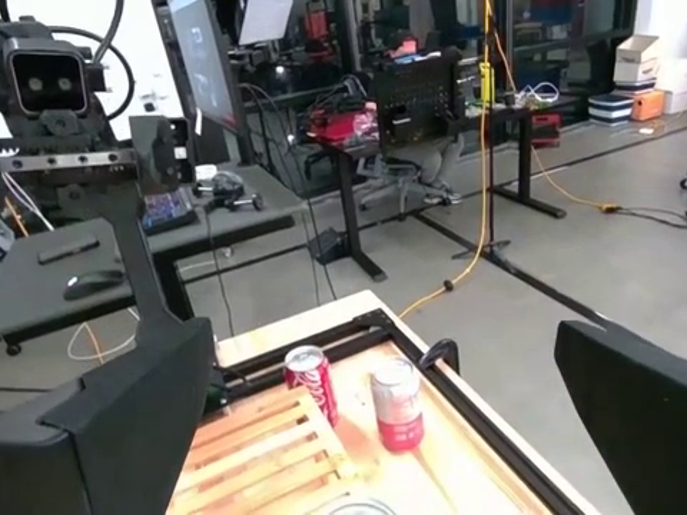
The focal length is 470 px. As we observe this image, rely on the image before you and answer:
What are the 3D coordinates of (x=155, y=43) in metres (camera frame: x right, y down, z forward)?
(-1.168, -1.330, 2.883)

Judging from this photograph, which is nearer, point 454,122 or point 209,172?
point 209,172

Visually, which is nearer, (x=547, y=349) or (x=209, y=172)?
(x=209, y=172)

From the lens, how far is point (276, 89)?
3693mm

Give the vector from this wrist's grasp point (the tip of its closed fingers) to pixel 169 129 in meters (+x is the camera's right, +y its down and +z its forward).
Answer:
(-0.150, -0.120, 0.259)

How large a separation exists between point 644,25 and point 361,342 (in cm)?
540.0

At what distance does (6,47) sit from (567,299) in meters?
2.398

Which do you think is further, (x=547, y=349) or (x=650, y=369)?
(x=547, y=349)

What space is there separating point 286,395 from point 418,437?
0.708ft

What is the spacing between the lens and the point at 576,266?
2529 mm

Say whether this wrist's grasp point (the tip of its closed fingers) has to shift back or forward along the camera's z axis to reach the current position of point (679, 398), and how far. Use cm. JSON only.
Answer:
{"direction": "back", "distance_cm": 3.8}

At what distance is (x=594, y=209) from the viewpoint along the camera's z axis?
310.8 cm

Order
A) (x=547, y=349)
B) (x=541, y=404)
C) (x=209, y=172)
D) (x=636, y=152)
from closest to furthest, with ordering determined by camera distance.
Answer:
(x=209, y=172)
(x=541, y=404)
(x=547, y=349)
(x=636, y=152)

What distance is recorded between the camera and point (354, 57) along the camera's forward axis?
356.8cm

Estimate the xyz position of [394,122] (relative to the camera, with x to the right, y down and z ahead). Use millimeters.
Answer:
(259, -684, 2339)

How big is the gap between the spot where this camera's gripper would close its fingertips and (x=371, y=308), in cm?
83.3

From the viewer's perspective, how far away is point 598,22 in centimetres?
465.7

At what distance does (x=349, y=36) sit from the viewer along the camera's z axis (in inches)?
137.63

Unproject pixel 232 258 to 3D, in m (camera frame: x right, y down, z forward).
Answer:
(-0.782, 0.005, 3.303)

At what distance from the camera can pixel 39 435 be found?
0.057 metres

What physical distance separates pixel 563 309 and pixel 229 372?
1886 mm

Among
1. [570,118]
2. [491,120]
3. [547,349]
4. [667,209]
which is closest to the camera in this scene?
[547,349]

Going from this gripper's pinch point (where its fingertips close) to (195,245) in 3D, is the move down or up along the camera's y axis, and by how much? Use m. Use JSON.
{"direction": "up", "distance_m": 0.047}

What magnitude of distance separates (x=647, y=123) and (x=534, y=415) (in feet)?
14.211

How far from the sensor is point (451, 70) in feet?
7.829

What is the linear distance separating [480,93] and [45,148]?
2649mm

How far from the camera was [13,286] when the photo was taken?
1.149 m
